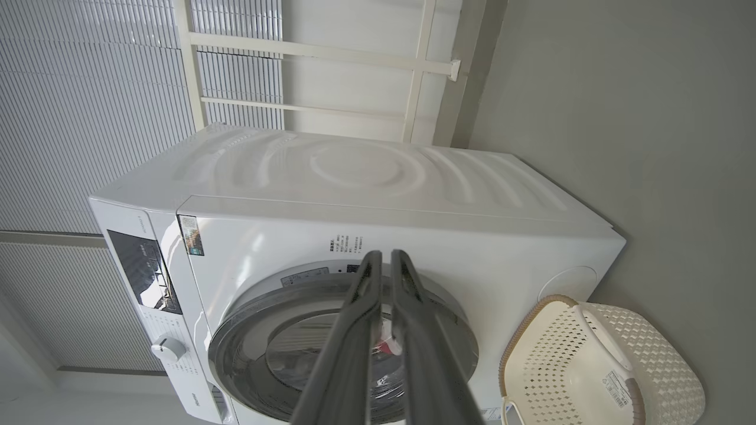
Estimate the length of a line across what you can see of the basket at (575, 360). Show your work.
Physical size ≈ 29.3 cm
Opposite edges: (501, 360), (684, 360)
Apparent size = 684 − 501 = 183 px
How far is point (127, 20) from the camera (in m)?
1.043
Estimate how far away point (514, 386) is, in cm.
60.5
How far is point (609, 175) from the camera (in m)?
0.545
